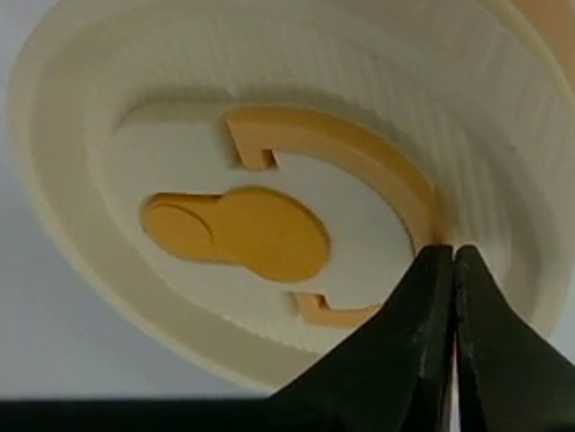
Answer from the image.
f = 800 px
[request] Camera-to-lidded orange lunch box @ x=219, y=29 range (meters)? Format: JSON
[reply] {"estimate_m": 0.136}
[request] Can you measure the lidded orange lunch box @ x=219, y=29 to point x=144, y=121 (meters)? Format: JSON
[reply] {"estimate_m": 0.029}
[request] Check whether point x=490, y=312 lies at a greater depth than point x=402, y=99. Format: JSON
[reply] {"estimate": false}
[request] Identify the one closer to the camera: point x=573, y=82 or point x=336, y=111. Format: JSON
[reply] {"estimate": "point x=336, y=111"}
